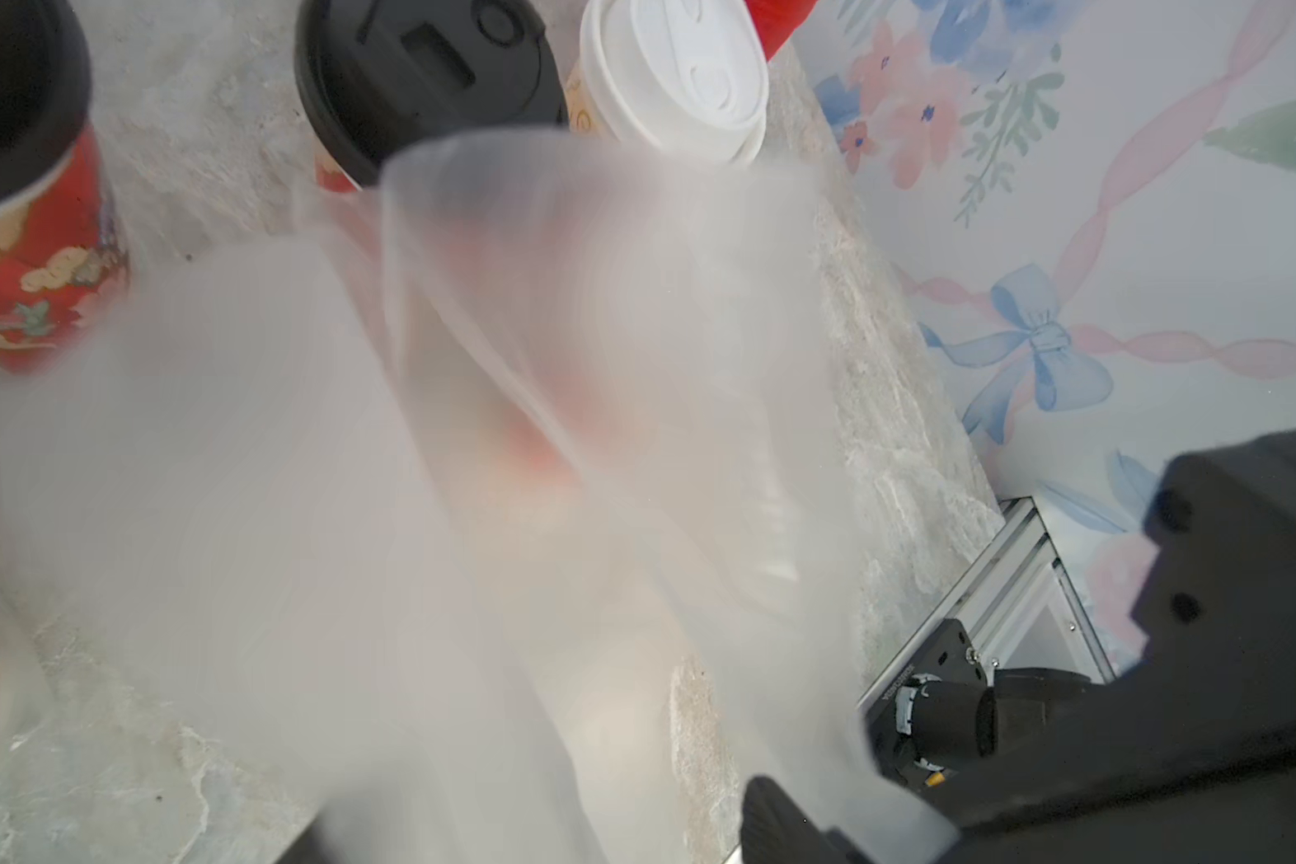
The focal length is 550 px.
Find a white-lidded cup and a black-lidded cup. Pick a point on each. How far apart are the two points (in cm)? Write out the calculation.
White-lidded cup: pixel (667, 85), depth ≈ 21.0 cm
Black-lidded cup: pixel (420, 57), depth ≈ 16.6 cm
Offset across the image ≈ 8.5 cm
Depth offset = 21.0 − 16.6 = 4.4 cm
Total distance = √(offset across the image² + depth offset²) = √(8.5² + 4.4²) = 9.6 cm
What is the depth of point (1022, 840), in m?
0.077
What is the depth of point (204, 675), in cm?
26.3
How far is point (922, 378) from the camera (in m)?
0.560
